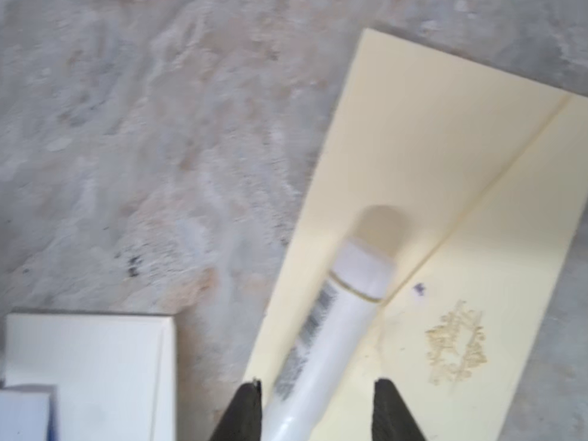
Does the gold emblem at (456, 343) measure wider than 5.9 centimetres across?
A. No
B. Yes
A.
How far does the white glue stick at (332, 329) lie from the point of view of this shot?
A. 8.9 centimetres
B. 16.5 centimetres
B.
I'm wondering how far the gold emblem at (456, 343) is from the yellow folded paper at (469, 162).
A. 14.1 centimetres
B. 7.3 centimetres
B.
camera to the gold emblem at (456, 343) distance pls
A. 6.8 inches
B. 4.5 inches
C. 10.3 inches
A.
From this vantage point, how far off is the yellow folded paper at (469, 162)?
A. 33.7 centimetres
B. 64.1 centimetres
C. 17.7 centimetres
C.
